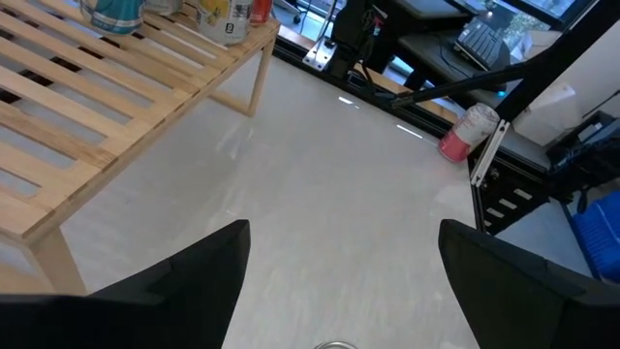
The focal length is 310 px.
the wooden strip seen at [48, 135] depth along approach from the jaw tips - 104 mm
forward reach from the fingertips to the can seen at [223, 15] - 265 mm
alignment offset from the gripper axis to the wooden strip seen at [48, 135] - 184 mm left; 12 mm up
the can seen at [223, 15] side relative to gripper (left/right) - left
